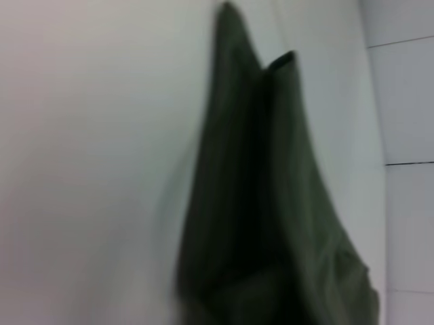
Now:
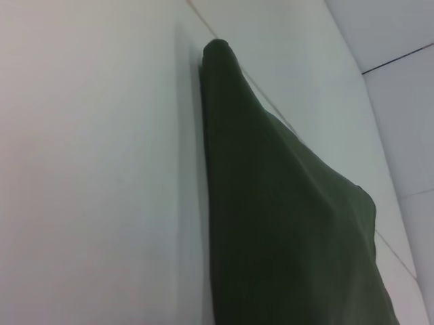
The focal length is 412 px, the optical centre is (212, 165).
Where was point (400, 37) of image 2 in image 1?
[431, 145]
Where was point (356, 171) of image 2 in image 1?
[363, 251]
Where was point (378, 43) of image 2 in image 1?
[409, 143]
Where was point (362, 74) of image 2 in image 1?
[386, 165]
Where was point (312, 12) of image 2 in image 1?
[365, 97]
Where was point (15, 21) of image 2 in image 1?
[207, 48]
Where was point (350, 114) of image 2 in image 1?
[370, 197]
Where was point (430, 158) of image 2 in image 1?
[426, 263]
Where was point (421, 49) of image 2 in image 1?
out of view
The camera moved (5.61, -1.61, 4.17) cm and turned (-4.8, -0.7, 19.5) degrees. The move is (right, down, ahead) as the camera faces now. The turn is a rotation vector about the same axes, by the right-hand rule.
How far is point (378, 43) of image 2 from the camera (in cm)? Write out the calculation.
Same point in image 1: (409, 143)
Lens distortion: small
Corrected for the turn = (409, 143) rotated by (4.8, 0.7, -19.5) degrees = (393, 42)
Disparity in x = 393 - 378 = 15 px
Pixels from centre = 393 - 212 = 181 px
Depth = (focal length * move right - pixels from centre * move ahead) / disparity = (412 * 5.61 - 181 * 4.17) / 15 = (2311.32 - 754.77) / 15 = 1556.55 / 15 = 103.8 cm
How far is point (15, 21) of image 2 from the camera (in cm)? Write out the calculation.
Same point in image 1: (207, 48)
Lens distortion: small
Corrected for the turn = (207, 48) rotated by (4.8, 0.7, -19.5) degrees = (166, 18)
Disparity in x = 166 - 15 = 151 px
Pixels from centre = 166 - 212 = -46 px
Depth = (focal length * move right - pixels from centre * move ahead) / disparity = (412 * 5.61 - (-46) * 4.17) / 151 = (2311.32 - (-191.82)) / 151 = 2503.14 / 151 = 16.6 cm
